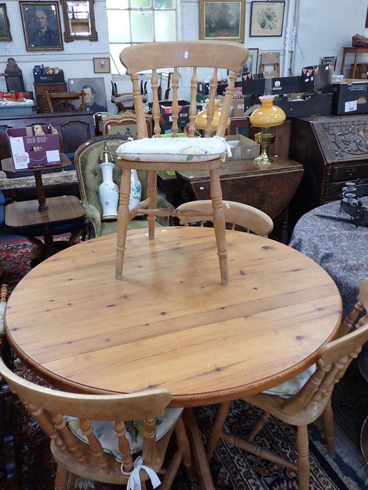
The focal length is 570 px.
How wide do my fingers need to spread to hold the ceramic vase with flowers at pixel column 108, row 187, in m? I'd put it at 0.11 m.
wondering how long the lemon print cushion at pixel column 173, row 149 is
In m, please. around 0.37 m
What is the length of the cardboard box at pixel column 292, row 82 at its widest or tallest, whichever is longer, in m? Roughly 0.56 m.
The ceramic vase with flowers at pixel column 108, row 187 length, in m? 0.45 m.
